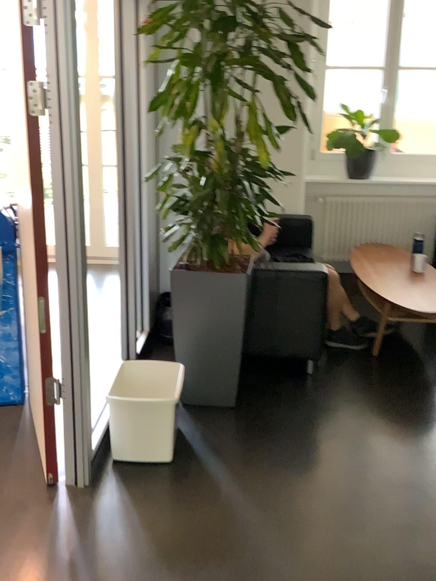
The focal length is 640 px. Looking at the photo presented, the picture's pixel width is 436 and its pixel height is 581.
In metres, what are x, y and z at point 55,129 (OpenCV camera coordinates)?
(-0.58, -0.58, 2.24)

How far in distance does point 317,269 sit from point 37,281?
5.58 ft

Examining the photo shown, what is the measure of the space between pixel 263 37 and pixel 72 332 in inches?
62.8

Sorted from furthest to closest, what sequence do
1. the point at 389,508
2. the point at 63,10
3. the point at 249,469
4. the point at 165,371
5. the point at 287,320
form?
the point at 287,320 > the point at 165,371 > the point at 249,469 > the point at 389,508 > the point at 63,10

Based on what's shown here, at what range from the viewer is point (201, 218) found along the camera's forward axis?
3063 millimetres

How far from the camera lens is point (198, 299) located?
3157 millimetres

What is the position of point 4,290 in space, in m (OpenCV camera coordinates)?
(-1.06, 0.00, 3.14)

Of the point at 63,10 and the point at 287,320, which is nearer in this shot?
the point at 63,10

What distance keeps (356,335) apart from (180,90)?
2161 millimetres

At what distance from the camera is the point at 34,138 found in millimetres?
2261

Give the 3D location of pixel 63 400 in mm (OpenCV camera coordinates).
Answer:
(-611, 437, 2533)

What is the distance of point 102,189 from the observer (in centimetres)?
329

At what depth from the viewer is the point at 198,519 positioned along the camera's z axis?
248 cm

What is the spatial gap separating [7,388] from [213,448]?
3.65 ft

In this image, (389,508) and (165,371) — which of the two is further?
(165,371)

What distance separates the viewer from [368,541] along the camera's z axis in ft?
7.83

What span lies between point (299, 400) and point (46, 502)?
147cm

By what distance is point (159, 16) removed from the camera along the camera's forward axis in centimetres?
276

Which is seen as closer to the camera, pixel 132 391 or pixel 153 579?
pixel 153 579

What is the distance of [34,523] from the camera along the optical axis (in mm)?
2424

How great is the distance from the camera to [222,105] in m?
2.84

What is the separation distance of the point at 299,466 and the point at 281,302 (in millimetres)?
1023

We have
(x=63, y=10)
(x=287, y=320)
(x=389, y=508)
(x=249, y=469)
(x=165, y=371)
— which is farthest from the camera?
(x=287, y=320)
